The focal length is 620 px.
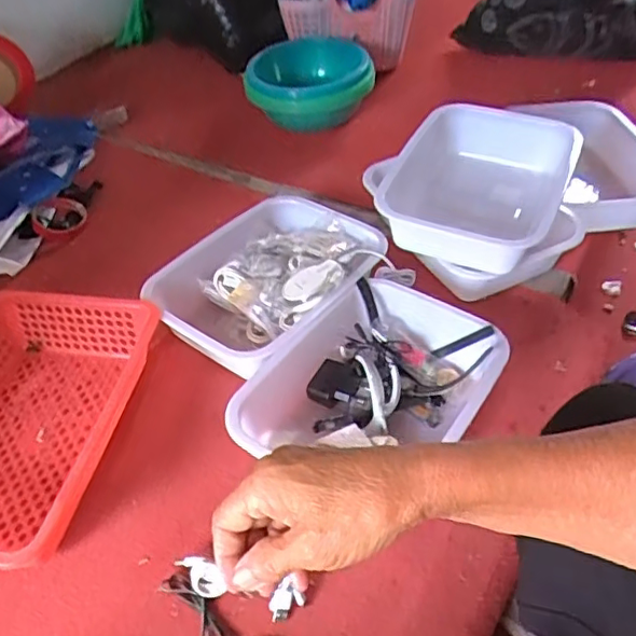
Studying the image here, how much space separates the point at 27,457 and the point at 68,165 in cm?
60.0

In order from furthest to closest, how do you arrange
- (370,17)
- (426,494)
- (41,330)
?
1. (370,17)
2. (41,330)
3. (426,494)

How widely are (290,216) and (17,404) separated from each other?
17.25 inches

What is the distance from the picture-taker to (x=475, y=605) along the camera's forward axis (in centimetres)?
58.9

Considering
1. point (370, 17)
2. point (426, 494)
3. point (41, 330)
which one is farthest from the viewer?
point (370, 17)

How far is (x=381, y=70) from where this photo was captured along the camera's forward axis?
139.8cm

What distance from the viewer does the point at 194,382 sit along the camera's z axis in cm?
76.0

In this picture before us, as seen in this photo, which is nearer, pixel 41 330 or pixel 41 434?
pixel 41 434

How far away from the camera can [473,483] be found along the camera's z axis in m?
0.303

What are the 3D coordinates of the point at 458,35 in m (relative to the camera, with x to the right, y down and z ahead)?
(0.307, -0.618, 1.364)

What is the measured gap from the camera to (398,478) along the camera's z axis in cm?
30.2

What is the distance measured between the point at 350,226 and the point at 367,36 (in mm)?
561

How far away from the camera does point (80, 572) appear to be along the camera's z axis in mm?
600

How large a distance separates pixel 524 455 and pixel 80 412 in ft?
1.859

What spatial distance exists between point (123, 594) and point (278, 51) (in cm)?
96.4

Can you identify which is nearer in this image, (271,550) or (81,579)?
(271,550)

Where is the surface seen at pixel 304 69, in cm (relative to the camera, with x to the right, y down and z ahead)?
(-2.6, -47.9, 120.5)

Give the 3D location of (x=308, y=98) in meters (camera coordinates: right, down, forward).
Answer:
(-0.017, -0.399, 1.137)

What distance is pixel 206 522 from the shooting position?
63.4 centimetres

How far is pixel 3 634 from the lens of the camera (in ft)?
1.847

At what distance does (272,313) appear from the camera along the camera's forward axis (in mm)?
783

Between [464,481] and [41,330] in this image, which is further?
[41,330]

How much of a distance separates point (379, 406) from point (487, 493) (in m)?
0.372
